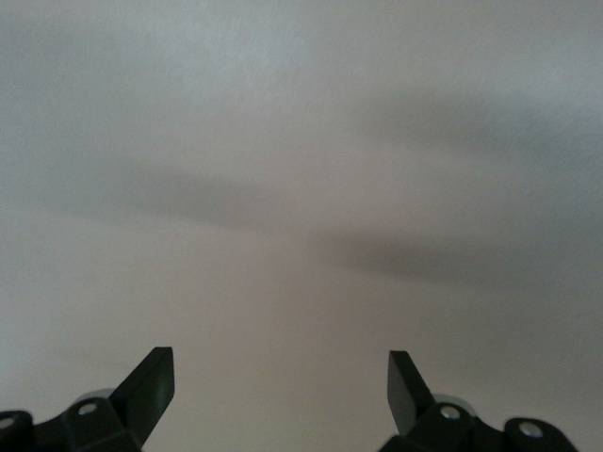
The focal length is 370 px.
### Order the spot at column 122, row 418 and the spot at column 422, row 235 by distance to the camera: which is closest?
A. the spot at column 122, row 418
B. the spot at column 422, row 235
A

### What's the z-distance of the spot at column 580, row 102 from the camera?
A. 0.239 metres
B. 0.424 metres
A

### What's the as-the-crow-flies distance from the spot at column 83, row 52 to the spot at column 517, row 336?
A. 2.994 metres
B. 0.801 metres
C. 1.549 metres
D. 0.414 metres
D

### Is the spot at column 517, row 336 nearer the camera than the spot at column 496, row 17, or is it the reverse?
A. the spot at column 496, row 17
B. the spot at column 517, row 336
A

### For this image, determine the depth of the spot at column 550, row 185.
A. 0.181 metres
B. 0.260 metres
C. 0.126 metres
B

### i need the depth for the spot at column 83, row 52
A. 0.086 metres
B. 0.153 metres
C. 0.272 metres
C

